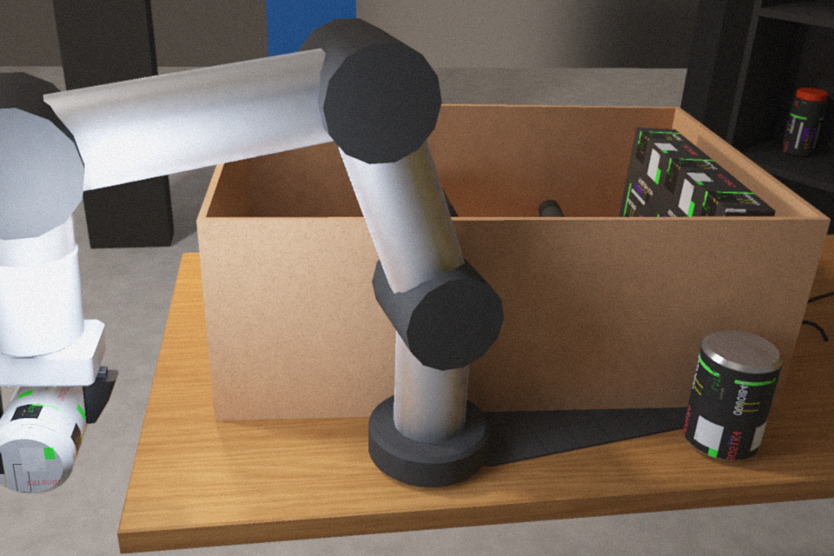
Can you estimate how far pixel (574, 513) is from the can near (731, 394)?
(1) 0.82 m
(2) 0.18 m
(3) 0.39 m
(2)
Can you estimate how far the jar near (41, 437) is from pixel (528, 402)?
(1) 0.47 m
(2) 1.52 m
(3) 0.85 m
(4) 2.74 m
(1)
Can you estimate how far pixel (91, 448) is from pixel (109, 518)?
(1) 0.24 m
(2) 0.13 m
(1)
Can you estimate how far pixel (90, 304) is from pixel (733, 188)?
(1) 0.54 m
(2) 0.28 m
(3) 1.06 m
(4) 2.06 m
(4)
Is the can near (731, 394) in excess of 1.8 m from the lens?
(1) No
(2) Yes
(1)
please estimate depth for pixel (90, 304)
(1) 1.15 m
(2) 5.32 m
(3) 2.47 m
(3)
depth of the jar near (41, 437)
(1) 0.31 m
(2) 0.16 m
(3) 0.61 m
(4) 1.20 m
(3)
